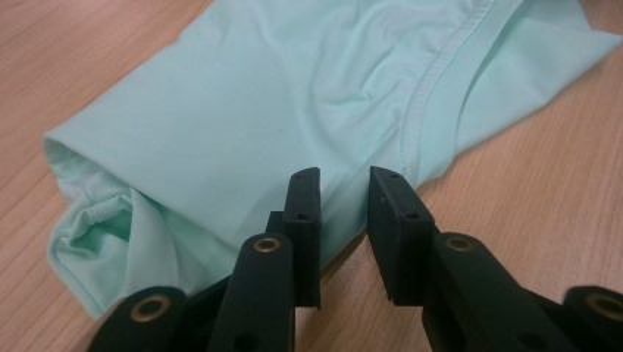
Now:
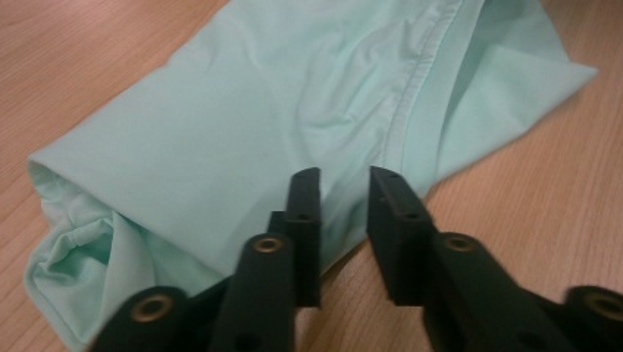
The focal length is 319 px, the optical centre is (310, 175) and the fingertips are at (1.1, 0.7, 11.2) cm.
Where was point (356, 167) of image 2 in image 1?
[373, 145]
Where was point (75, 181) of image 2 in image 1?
[92, 158]
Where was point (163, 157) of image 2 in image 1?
[177, 135]
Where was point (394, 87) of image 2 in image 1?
[415, 64]
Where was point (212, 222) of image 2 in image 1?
[227, 200]
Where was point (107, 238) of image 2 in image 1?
[126, 214]
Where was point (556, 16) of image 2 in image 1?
out of view
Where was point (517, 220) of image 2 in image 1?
[538, 193]
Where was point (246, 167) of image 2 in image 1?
[259, 145]
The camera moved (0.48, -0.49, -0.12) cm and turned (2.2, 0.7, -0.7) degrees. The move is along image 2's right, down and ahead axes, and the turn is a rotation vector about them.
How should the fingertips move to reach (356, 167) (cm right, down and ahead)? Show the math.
Match in image 1: (373, 145)
Lens distortion: small
With the camera's turn undone = (373, 145) rotated by (-2.2, -0.7, 0.7) degrees = (369, 158)
Disparity in x = 369 - 356 = 13 px
Pixels from centre = 369 - 310 = 59 px
Depth = (focal length * move right - pixels from centre * move ahead) / disparity = (319 * 0.48 - 59 * (-0.12)) / 13 = (153.12 - (-7.08)) / 13 = 160.2 / 13 = 12.3 cm
Right of the camera = (x - centre x) * depth / focal length = (356 - 310) * 12.3 / 319 = 1.8 cm
Down from the camera = (y - centre y) * depth / focal length = (167 - 175) * 12.3 / 319 = -0.3 cm
From the fingertips = (right, down, depth) - fingertips = (1.8, -0.3, 12.3) - (1.1, 0.7, 11.2) = (0.7, -1.0, 1.1) cm
If I closed now, would that point be between the fingertips? maybe
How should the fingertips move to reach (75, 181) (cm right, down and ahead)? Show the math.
Match in image 1: (92, 158)
Lens distortion: small
With the camera's turn undone = (92, 158) rotated by (-2.2, -0.7, 0.7) degrees = (87, 167)
Disparity in y = 167 - 181 = -14 px
Pixels from centre = 167 - 175 = -8 px
Depth = (focal length * move down - pixels from centre * move ahead) / disparity = (319 * (-0.49) - (-8) * (-0.12)) / (-14) = (-156.31 - 0.96) / (-14) = -157.27 / (-14) = 11.2 cm
Right of the camera = (x - centre x) * depth / focal length = (75 - 310) * 11.2 / 319 = -8.3 cm
Down from the camera = (y - centre y) * depth / focal length = (181 - 175) * 11.2 / 319 = 0.2 cm
From the fingertips = (right, down, depth) - fingertips = (-8.3, 0.2, 11.2) - (1.1, 0.7, 11.2) = (-9.4, -0.5, 0.0) cm
If I closed now, would that point be between the fingertips? no
